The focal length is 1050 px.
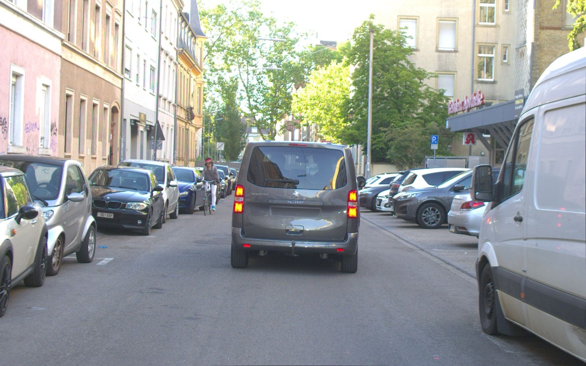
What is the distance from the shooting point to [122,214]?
847 inches

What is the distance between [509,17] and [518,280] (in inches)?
2386

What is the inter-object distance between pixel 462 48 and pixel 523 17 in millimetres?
4390

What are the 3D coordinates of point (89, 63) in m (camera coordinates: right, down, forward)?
(-6.40, -3.64, 33.15)

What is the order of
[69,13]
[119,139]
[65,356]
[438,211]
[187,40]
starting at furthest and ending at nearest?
[187,40], [119,139], [69,13], [438,211], [65,356]

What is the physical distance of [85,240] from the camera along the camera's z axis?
15.1 meters

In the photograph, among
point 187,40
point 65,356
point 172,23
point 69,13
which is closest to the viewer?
point 65,356

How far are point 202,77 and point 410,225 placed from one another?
165ft

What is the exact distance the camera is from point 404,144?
1987 inches

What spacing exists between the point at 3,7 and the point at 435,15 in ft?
155

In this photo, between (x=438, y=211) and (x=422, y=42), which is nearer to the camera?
(x=438, y=211)

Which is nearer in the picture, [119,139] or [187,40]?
[119,139]

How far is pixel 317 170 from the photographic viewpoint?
1445cm

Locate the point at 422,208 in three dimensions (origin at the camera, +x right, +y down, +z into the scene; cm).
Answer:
(354, 77, 2807)

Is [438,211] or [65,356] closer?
[65,356]

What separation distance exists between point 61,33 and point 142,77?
1681 cm

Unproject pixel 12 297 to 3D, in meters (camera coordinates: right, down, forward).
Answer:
(-2.69, 1.13, 10.10)

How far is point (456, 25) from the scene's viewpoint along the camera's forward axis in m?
67.5

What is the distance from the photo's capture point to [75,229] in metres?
14.3

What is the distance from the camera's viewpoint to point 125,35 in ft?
135

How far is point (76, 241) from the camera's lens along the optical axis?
14281mm

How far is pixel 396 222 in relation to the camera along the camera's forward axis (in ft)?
101

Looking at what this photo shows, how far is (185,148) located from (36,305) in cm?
5401
